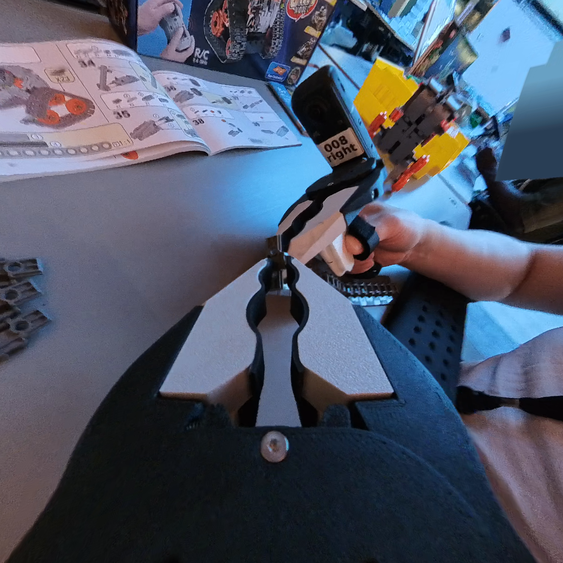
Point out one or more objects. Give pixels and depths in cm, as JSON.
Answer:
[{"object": "open instruction booklet", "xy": [128, 103], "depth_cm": 21.5}, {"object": "grey table", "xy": [146, 231], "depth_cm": 18.6}, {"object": "printed toy box", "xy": [231, 33], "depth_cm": 32.7}]

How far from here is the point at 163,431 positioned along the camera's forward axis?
0.185ft

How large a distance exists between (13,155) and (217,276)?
0.519 ft

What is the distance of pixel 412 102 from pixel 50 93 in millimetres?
452

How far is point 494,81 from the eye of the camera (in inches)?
106.98

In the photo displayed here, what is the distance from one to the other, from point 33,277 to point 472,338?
2.330 m

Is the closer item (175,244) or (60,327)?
(60,327)

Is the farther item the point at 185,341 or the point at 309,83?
the point at 309,83

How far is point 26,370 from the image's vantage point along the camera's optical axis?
0.396 ft

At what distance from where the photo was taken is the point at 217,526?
0.132ft

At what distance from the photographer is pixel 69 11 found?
25.9cm

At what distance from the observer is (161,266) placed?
0.588ft

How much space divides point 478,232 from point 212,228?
0.343 meters

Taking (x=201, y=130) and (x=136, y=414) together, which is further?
(x=201, y=130)

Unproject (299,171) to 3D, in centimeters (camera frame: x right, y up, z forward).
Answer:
(2.7, 16.0, 34.2)

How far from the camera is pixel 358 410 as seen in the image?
60 mm

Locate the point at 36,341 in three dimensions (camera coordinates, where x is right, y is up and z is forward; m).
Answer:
(-0.132, -0.032, 0.127)

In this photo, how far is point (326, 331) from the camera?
0.273 feet
